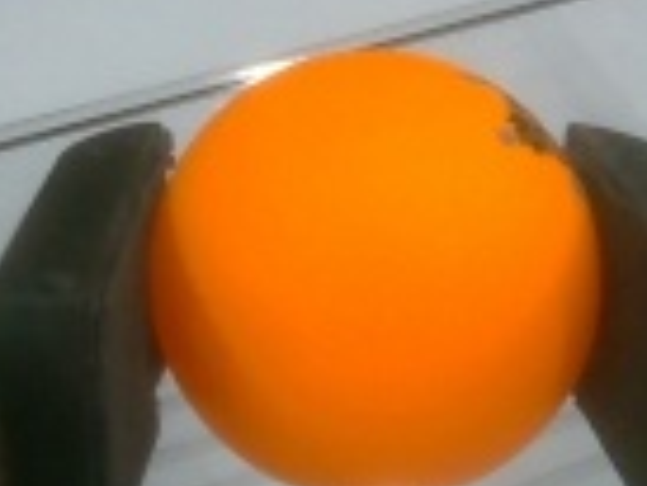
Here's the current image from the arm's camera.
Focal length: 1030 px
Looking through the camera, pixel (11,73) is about 258mm away.
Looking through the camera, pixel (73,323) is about 69mm away.
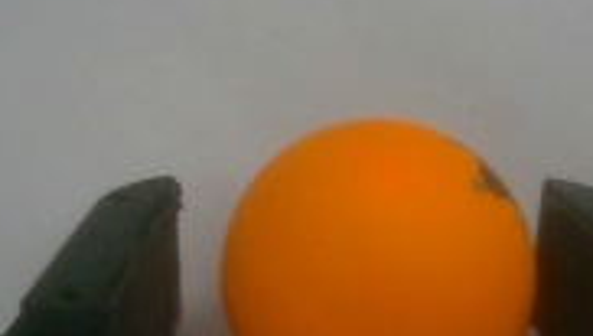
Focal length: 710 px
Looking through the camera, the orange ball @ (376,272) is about 81mm away.
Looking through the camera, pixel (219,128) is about 134mm away.
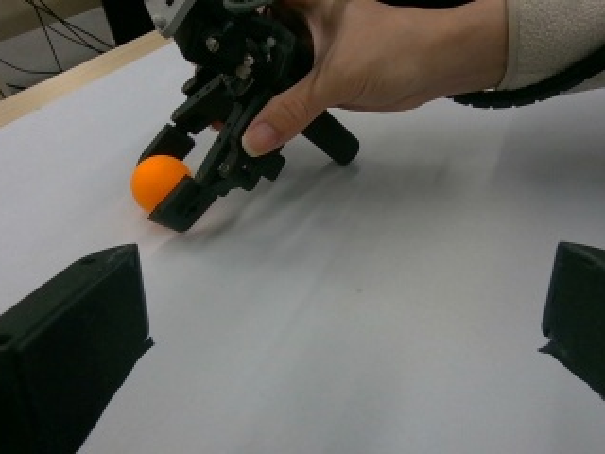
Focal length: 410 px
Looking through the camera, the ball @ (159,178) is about 262mm away.
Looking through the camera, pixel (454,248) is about 261mm away.
